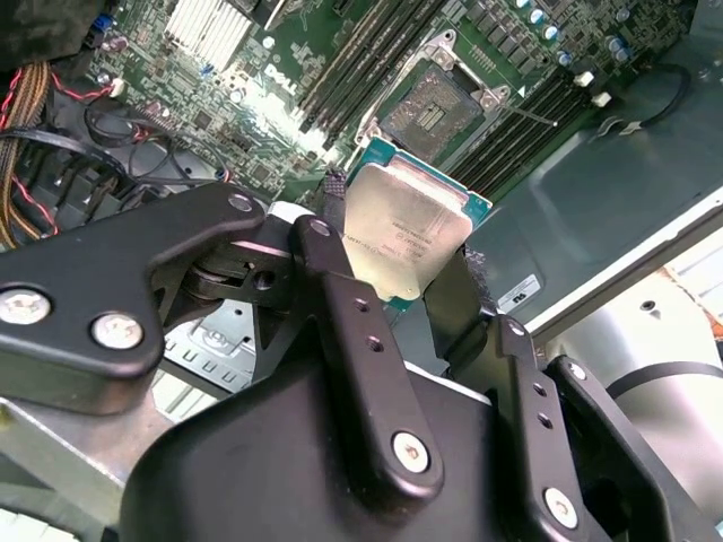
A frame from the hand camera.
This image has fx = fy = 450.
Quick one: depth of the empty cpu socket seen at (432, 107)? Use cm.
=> about 32.8 cm
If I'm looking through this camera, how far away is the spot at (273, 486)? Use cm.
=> about 5.6 cm
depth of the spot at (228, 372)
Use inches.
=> about 15.0 in
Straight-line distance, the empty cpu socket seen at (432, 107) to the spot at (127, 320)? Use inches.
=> about 12.0 in
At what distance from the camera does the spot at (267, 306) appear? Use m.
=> about 0.113 m
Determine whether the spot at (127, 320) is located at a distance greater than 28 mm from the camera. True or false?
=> true
